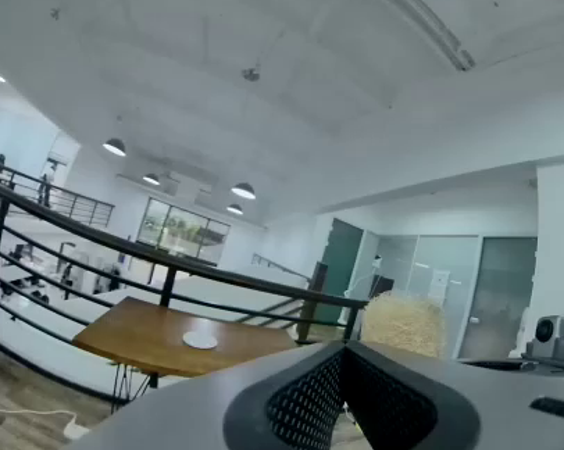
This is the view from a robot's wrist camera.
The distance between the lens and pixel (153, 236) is 6.90 m.
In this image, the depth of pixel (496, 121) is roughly 0.97 m.
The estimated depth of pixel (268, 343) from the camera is 1.10 m.
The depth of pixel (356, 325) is 1.63 m.
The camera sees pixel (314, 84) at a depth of 2.72 m.
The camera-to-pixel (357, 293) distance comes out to 4.28 m.
